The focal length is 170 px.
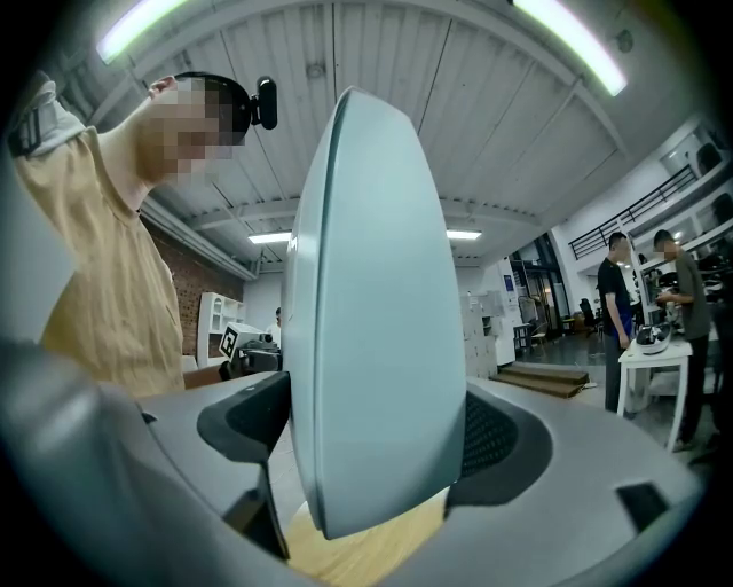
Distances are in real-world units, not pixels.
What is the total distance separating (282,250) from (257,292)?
55.72 inches

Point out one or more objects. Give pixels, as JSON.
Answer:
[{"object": "folder", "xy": [377, 334]}]

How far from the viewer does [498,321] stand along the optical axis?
3.358 metres

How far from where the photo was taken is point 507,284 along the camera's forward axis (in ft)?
14.219

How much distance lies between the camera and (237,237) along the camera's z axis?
284.1cm

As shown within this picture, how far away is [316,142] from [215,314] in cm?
324.1

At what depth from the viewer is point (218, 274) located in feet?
10.090

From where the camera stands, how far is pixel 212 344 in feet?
8.381

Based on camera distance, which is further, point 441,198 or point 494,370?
point 494,370

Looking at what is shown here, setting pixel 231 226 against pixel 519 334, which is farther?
pixel 519 334

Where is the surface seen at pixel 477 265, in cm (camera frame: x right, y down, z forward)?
(325.9, -73.4, 435.3)

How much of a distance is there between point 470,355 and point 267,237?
450.1cm

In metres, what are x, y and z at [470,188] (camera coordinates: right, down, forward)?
(1.521, -1.448, 1.992)

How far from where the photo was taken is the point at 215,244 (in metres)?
2.930

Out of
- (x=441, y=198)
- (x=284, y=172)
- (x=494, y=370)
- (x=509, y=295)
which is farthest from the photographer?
(x=509, y=295)

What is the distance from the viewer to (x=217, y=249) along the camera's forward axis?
248.1cm

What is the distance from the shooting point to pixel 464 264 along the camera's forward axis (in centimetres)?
433.7

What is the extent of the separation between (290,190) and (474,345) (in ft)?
14.827
